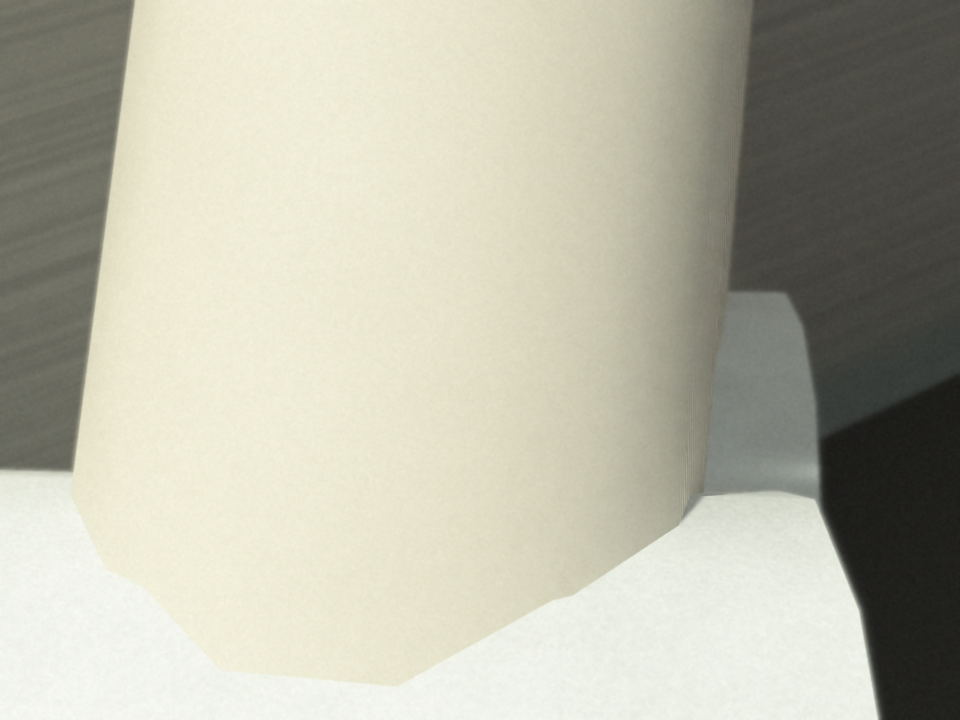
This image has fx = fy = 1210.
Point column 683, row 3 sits 13cm from the camera.
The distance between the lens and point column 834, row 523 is 48cm.
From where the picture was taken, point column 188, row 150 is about 12cm away.
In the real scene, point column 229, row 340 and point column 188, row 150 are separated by 2cm, point to point.
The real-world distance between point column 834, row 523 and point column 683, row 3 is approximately 39cm.
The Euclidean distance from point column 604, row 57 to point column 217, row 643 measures 7cm.
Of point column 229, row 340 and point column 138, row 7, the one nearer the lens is point column 229, row 340.
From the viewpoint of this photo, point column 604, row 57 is 12cm away.
